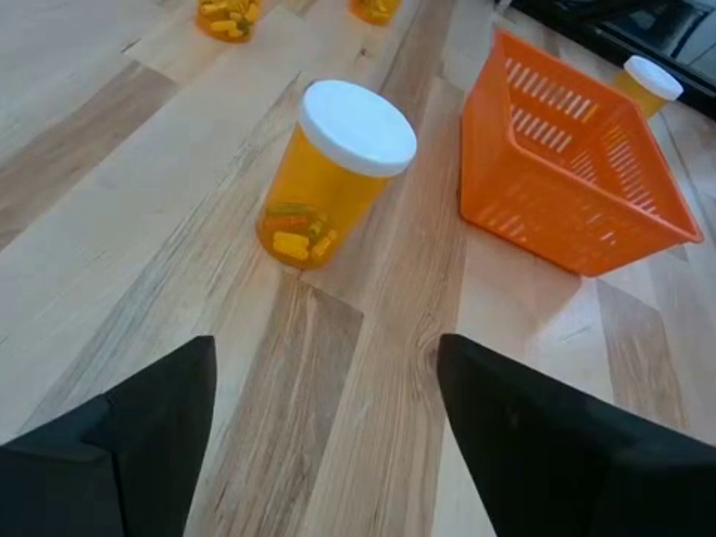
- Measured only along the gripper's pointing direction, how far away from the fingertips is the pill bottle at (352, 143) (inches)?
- 3 in
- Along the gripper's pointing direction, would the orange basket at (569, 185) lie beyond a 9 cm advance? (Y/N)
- Y
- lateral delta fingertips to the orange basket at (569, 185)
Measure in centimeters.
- right 13 cm
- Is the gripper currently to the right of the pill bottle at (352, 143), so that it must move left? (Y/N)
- N
